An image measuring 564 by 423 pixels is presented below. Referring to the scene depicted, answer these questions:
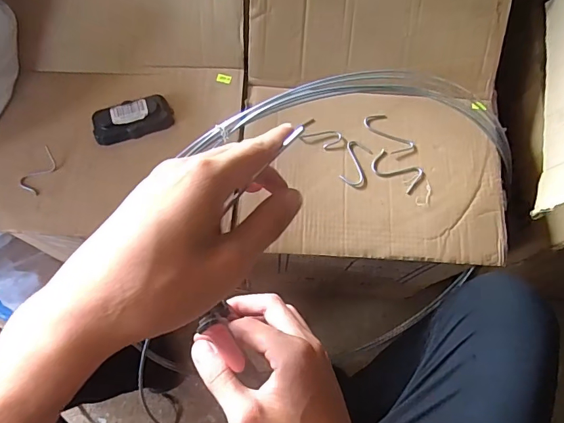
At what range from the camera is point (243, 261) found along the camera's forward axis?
218mm

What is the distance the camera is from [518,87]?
0.722 metres

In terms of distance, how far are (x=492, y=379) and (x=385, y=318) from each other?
563 mm

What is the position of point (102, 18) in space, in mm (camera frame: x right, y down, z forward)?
(-260, -279, 618)

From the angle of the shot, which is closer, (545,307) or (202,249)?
(202,249)

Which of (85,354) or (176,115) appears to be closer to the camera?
(85,354)

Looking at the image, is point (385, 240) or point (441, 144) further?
point (441, 144)

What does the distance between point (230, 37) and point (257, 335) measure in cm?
47.3

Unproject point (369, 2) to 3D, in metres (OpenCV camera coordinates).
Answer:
(0.123, -0.294, 0.602)

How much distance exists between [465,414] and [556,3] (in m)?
0.564

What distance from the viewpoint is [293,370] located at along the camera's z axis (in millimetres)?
275

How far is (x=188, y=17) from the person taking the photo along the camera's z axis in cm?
61.6

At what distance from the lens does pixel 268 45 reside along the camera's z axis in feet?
2.032

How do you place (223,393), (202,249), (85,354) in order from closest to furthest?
1. (85,354)
2. (202,249)
3. (223,393)

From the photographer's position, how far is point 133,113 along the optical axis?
58.4 cm

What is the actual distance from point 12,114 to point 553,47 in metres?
0.771

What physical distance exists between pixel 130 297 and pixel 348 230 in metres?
0.407

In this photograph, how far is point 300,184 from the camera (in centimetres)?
58.0

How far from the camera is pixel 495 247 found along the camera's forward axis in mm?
564

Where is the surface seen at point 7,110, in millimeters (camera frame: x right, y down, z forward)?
(-398, -146, 617)

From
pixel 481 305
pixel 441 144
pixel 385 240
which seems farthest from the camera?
pixel 441 144

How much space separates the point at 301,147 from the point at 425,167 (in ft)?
0.582

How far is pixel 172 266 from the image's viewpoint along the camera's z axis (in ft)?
0.636
